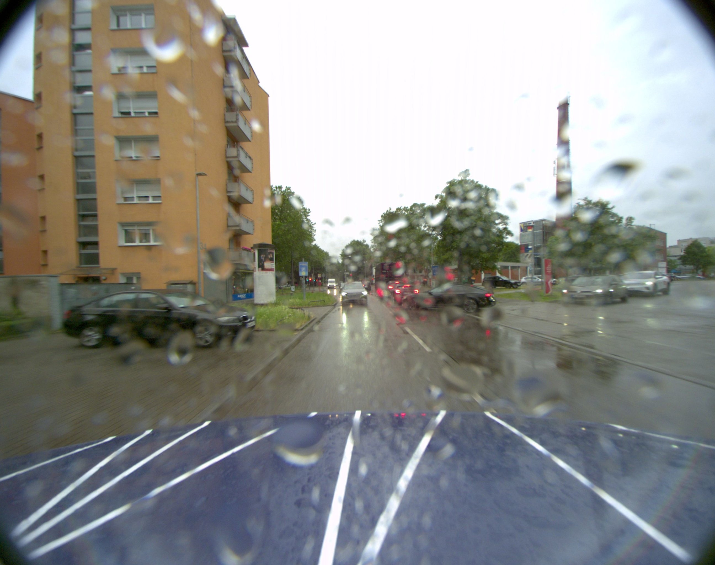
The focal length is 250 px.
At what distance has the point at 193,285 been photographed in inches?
630

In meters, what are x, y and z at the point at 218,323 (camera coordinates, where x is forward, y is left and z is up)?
(6.06, 3.39, -0.93)

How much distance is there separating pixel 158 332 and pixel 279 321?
3762 millimetres

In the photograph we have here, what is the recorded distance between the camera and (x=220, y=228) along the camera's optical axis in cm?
1893

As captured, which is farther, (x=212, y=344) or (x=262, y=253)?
(x=262, y=253)

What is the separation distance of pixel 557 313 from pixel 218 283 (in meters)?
20.6

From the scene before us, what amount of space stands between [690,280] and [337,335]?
84.3 metres

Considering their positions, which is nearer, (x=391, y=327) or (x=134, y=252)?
(x=391, y=327)

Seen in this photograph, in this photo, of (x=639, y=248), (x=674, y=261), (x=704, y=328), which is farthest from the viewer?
(x=674, y=261)

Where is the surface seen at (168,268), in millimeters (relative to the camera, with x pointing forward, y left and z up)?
(16235, 12320, 1062)

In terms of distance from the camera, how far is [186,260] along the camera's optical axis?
16192 millimetres

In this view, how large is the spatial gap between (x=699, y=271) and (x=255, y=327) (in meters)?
114

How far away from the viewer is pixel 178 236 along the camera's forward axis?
53.0ft

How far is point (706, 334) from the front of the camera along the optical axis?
6.52 m

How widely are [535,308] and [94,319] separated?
1703 cm

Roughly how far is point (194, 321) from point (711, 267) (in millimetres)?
114694

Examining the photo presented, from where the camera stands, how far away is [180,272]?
16226mm

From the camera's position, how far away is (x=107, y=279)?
16267 millimetres

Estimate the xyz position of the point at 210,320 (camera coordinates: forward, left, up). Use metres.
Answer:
(6.05, 3.57, -0.85)

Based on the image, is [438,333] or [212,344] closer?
[212,344]

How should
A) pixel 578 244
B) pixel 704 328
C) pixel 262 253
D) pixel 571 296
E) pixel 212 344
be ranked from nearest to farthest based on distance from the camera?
pixel 212 344, pixel 704 328, pixel 571 296, pixel 262 253, pixel 578 244

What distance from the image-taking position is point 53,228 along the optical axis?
16.7 meters

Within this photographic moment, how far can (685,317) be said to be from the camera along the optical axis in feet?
29.3
